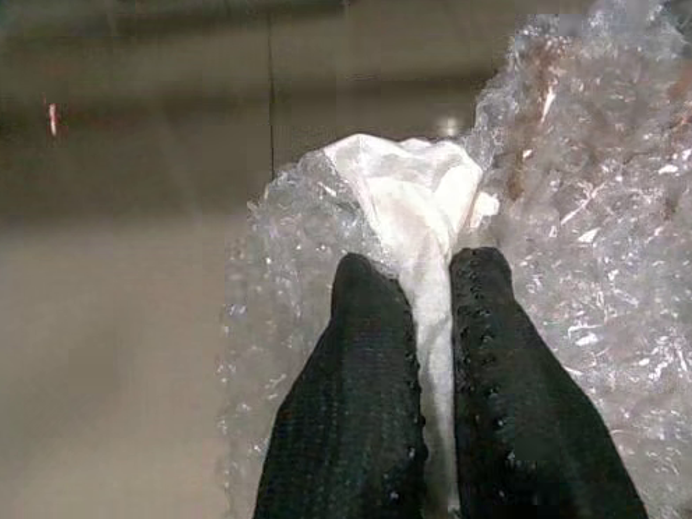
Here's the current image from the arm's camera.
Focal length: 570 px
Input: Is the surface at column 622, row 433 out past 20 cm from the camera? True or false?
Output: False.
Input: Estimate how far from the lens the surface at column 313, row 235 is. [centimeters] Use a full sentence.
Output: Measured from the camera, the surface at column 313, row 235 is 11.4 cm away.
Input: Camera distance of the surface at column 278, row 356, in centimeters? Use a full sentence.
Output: From the viewpoint of this photo, the surface at column 278, row 356 is 12.0 cm away.
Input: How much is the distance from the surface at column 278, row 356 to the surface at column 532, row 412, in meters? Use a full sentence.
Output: From the surface at column 278, row 356 to the surface at column 532, row 412 it is 0.068 m.
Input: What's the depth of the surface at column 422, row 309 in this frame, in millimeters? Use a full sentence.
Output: In camera coordinates, the surface at column 422, row 309 has a depth of 84 mm.
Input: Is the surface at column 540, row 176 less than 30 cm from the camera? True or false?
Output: True.
